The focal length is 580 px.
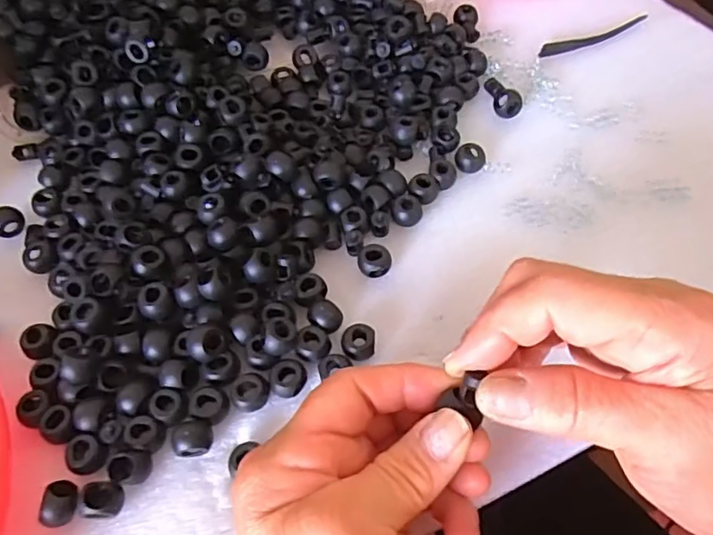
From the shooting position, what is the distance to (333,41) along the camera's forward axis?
398mm

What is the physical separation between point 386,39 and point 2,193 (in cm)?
26.5

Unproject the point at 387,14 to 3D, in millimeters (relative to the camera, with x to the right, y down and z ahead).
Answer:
(22, -175, 400)

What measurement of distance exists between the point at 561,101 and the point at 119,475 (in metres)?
0.324

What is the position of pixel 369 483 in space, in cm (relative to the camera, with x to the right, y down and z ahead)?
(0.4, 7.2, 19.4)

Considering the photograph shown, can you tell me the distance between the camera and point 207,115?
1.156 ft

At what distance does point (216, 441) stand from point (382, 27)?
10.96 inches

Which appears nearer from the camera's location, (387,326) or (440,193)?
(387,326)

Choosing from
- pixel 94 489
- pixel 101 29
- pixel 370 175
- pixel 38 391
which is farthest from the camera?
pixel 101 29

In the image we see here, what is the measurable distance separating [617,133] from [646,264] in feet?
0.306

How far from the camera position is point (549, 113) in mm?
364

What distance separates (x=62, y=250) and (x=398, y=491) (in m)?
0.228

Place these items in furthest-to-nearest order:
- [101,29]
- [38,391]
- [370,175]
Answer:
[101,29] → [370,175] → [38,391]

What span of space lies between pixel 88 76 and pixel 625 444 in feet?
1.124

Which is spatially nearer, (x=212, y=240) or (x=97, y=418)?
(x=97, y=418)

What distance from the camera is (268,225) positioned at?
304 millimetres

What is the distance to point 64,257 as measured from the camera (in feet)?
1.041

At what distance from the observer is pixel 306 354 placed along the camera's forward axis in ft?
0.924

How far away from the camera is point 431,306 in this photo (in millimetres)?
302

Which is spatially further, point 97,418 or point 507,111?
point 507,111

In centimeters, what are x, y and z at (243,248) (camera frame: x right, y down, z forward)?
(-5.9, -1.0, 30.7)

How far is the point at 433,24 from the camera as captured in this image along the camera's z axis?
39.6 centimetres

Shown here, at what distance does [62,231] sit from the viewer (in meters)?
0.329
